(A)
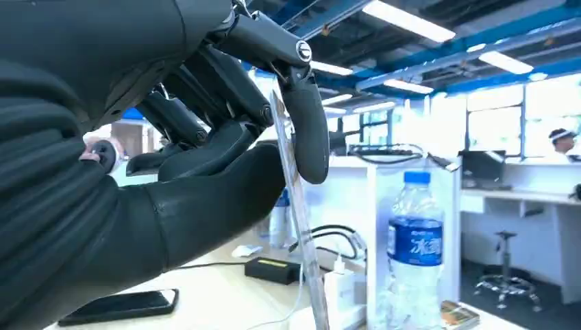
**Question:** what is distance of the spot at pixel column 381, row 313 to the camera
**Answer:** 34.9 centimetres.

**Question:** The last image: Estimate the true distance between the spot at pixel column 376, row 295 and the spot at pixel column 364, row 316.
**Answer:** 4.9 centimetres.

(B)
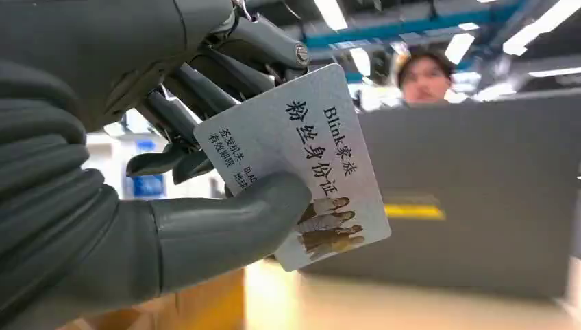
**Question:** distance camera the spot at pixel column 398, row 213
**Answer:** 39.4 centimetres.

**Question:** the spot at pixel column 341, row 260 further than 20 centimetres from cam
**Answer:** Yep.

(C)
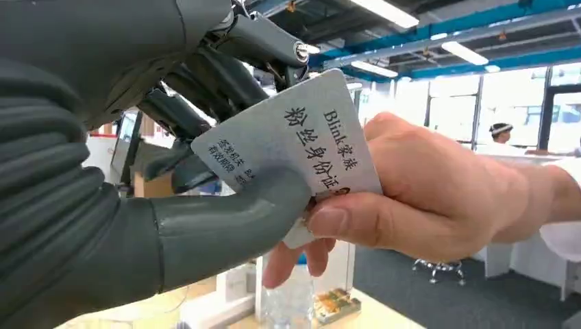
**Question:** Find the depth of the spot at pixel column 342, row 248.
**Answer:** 49.5 centimetres.

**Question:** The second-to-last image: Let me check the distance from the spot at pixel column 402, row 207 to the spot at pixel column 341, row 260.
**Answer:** 12.2 centimetres.

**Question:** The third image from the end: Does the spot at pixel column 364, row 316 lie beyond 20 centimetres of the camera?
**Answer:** Yep.

